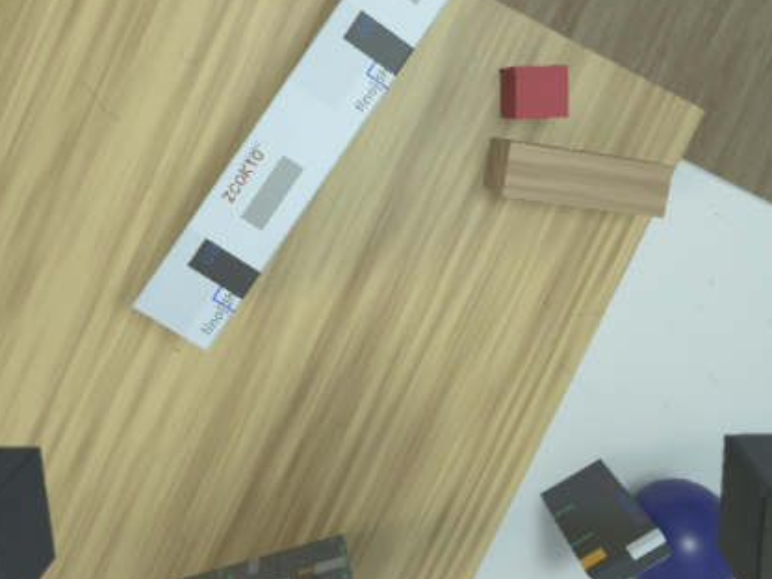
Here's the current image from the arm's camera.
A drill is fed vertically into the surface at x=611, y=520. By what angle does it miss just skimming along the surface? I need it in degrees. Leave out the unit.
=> 0
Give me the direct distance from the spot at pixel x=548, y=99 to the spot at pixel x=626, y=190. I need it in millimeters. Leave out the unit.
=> 51
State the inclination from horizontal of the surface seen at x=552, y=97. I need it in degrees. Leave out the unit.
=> 0
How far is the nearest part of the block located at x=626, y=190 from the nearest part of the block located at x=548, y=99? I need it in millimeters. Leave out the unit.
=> 9
